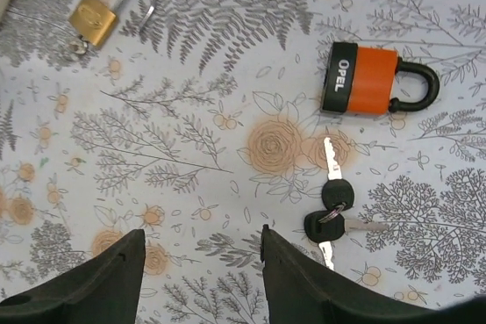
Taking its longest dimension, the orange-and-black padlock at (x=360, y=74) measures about 7.4 cm.
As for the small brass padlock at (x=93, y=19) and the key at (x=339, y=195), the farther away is the small brass padlock.
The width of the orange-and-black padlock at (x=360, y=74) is 4.0 cm.
